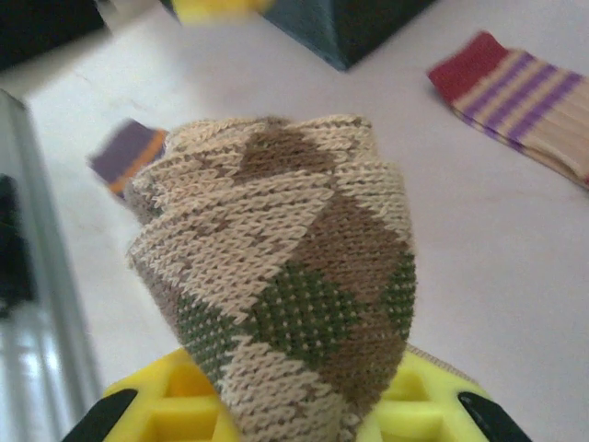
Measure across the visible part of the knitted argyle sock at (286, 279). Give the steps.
Real span ≈ 4.4 cm
Edges: (145, 283), (415, 276)
Apparent span = √((415 − 145)² + (283 − 276)²) = 270 px
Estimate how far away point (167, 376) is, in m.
0.066
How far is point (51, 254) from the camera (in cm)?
38.6
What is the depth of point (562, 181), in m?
0.272
